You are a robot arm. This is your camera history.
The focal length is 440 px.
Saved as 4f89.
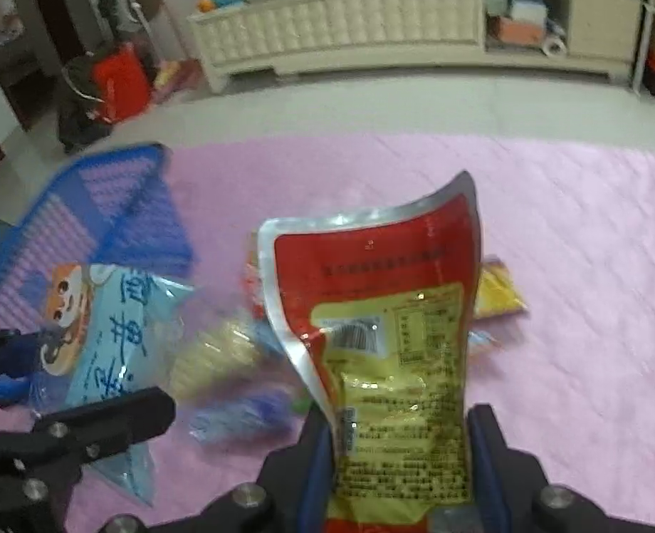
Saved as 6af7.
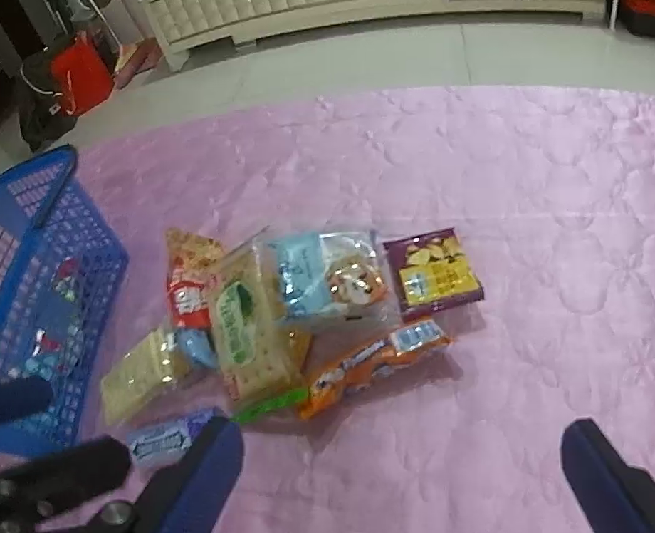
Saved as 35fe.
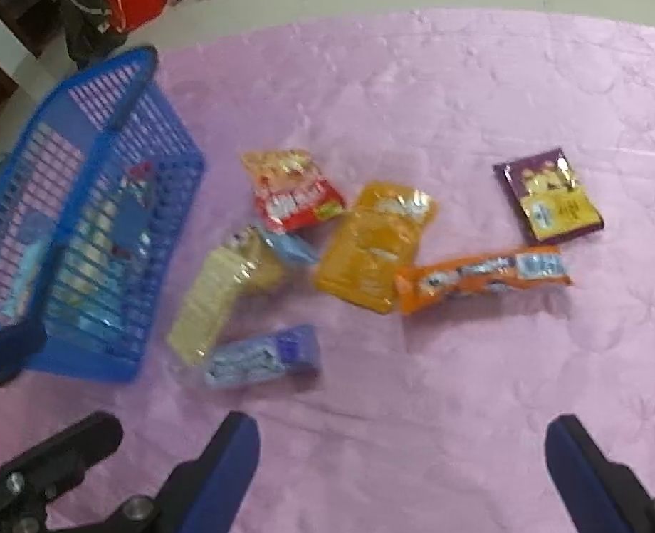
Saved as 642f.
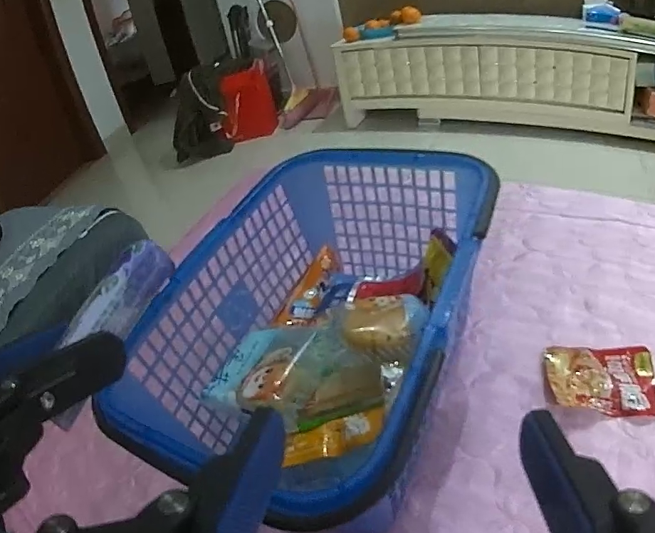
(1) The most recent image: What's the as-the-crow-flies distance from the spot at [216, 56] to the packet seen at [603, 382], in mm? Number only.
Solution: 3424
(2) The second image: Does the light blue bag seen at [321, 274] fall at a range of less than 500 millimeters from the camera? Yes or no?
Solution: Yes.
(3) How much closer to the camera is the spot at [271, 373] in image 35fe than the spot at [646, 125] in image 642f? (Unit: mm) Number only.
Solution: 906
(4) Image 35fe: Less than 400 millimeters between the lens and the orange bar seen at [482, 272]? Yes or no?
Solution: Yes.
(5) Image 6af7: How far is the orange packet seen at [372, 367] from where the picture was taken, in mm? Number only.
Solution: 256
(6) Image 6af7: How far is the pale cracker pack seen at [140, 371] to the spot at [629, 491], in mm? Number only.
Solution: 299
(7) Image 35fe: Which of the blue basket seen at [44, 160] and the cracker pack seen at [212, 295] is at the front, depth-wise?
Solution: cracker pack
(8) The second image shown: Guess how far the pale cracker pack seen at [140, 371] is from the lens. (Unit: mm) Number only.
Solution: 287
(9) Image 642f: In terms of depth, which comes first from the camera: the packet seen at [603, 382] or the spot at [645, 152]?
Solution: packet seen at [603, 382]
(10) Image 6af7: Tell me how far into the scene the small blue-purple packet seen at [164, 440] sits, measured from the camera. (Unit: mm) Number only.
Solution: 267
